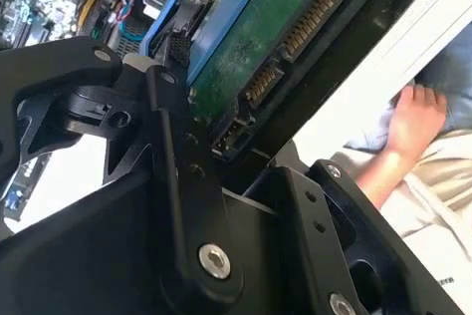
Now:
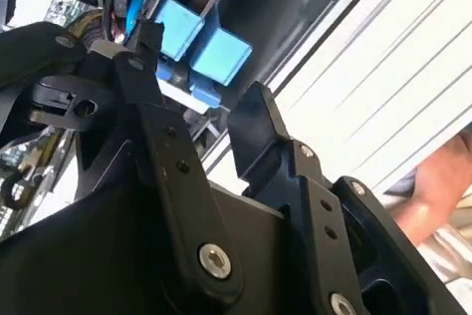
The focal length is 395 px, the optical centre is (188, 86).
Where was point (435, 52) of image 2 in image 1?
hidden
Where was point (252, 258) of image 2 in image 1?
on the gripper
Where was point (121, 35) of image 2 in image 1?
out of view
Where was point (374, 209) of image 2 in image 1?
on the gripper
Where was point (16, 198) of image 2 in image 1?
hidden
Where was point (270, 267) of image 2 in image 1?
on the gripper
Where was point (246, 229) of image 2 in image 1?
on the gripper
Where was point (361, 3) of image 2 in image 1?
out of view
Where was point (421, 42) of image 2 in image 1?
out of view
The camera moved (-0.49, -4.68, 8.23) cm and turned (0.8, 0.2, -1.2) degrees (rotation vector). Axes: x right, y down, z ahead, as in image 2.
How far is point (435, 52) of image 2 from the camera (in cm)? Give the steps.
In image 1: hidden, so can't triangulate
Depth ≈ 37.1 cm
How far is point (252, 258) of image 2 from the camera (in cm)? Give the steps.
In image 1: it moves with the camera, so can't triangulate
Depth ≈ 7.6 cm
